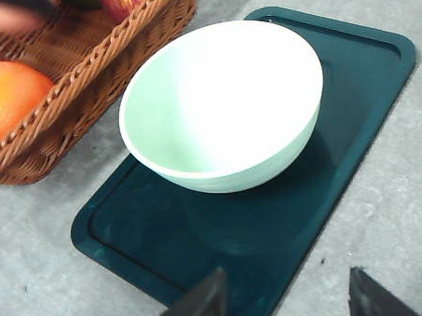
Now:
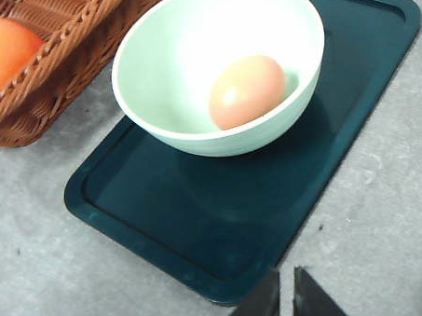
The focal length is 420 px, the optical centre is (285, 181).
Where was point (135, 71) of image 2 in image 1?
[141, 111]
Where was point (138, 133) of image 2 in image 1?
[142, 171]
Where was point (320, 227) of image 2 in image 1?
[322, 261]
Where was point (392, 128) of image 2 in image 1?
[391, 161]
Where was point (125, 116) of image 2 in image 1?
[130, 155]
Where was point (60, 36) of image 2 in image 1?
[69, 79]
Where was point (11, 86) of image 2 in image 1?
[22, 127]
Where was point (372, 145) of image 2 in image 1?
[371, 179]
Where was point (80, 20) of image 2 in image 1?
[89, 62]
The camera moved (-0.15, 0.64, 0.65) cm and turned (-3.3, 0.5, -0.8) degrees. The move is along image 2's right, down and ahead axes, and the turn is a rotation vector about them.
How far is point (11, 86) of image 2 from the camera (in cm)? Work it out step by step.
Match in image 1: (22, 127)
Lens distortion: small
With the camera's turn undone = (22, 127) rotated by (3.3, -0.5, 0.8) degrees = (15, 98)
Shift in y = 98 - 86 = 12 px
Pixels from centre = 98 - 181 = -83 px
Depth = (focal length * move down - pixels from centre * move ahead) / shift = (420 * 0.64 - (-83) * 0.65) / 12 = (268.8 - (-53.95)) / 12 = 322.75 / 12 = 26.9 cm
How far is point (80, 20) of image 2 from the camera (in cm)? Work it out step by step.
Match in image 1: (89, 62)
Lens distortion: small
With the camera's turn undone = (89, 62) rotated by (3.3, -0.5, 0.8) degrees = (83, 32)
Shift in y = 32 - 20 = 12 px
Pixels from centre = 32 - 181 = -149 px
Depth = (focal length * move down - pixels from centre * move ahead) / shift = (420 * 0.64 - (-149) * 0.65) / 12 = (268.8 - (-96.85)) / 12 = 365.65 / 12 = 30.5 cm
